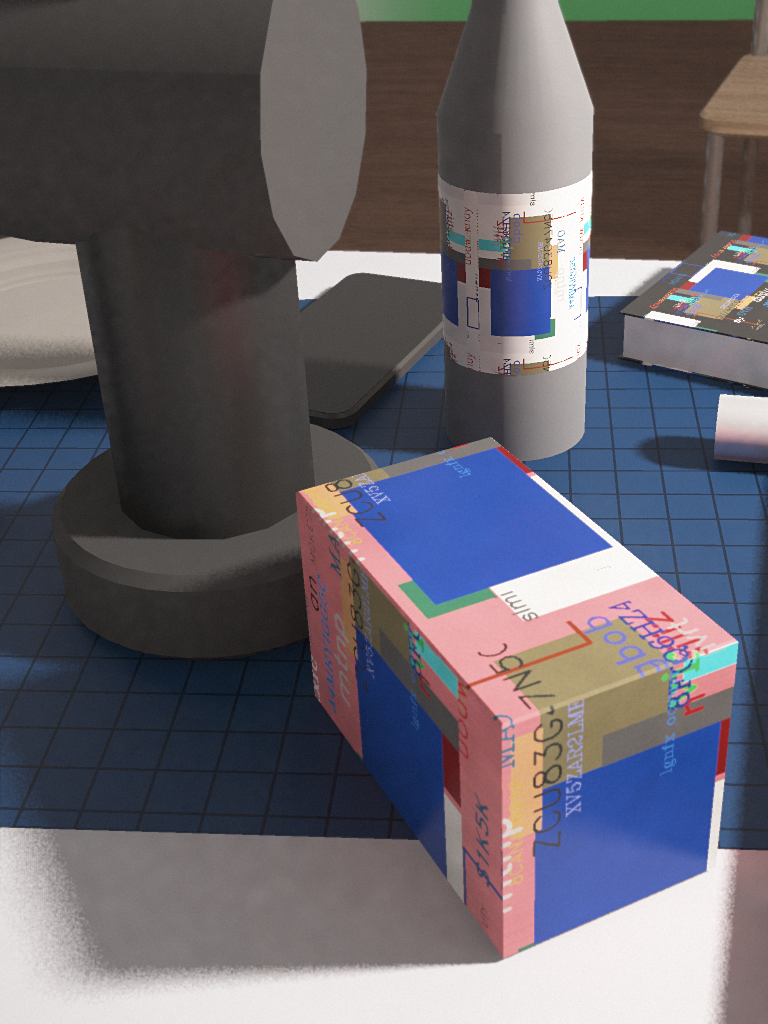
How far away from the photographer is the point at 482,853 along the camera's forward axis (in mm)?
357

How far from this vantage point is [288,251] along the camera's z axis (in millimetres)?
416

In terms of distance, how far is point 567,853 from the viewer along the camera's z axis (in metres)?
0.355

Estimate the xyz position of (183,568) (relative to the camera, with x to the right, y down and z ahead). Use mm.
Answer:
(-66, 19, 465)

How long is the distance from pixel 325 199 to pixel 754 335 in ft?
0.855

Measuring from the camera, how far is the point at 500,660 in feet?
1.128

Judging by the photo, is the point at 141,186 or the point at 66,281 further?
the point at 66,281

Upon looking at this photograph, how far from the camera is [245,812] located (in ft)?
1.363

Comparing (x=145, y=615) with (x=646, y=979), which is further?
(x=145, y=615)

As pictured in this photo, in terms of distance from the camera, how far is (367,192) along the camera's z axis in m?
3.374

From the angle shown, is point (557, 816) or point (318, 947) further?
point (318, 947)

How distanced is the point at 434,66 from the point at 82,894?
4249 mm

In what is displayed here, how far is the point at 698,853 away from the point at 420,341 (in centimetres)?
34.7

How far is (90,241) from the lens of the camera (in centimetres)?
43.6

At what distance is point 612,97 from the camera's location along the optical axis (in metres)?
3.968

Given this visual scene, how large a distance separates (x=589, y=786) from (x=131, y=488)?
20.7cm

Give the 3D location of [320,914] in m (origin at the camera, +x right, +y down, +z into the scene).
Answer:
(-0.017, 0.109, 0.381)
